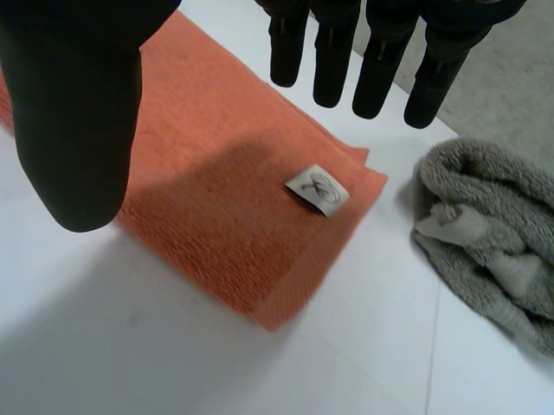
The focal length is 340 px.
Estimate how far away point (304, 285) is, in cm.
18.1
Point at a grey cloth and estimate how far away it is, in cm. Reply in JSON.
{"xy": [483, 205], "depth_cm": 22.9}
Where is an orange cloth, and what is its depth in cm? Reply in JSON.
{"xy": [222, 142], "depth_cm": 22.2}
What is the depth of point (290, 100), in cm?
32.2
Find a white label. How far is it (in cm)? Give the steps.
Pixel: (314, 185)
Opposite edges: (300, 174), (341, 205)
Size in pixels = √((341 − 300)² + (205 − 174)²) = 51 px
Real size ≈ 3.6 cm
Distance from the camera = focal length × real size ÷ size in pixels = 340 × 3.6 ÷ 51 = 24.0 cm
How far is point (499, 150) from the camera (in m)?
0.224
